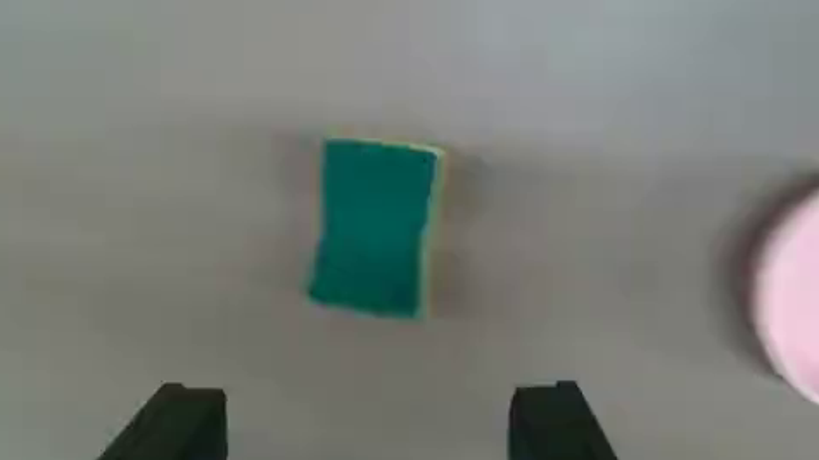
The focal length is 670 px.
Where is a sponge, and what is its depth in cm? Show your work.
Location: (380, 187)
Edges: (367, 312), (384, 142)
Span in pixels = sqrt((384 - 367)**2 + (312 - 142)**2) = 171 px
Actual span ~ 10.1 cm
Depth = focal length * actual span / span in pixels = 670 * 10.1 / 171 = 39.6 cm
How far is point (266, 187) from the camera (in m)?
0.420
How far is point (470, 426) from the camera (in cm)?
43.1
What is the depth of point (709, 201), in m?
0.388
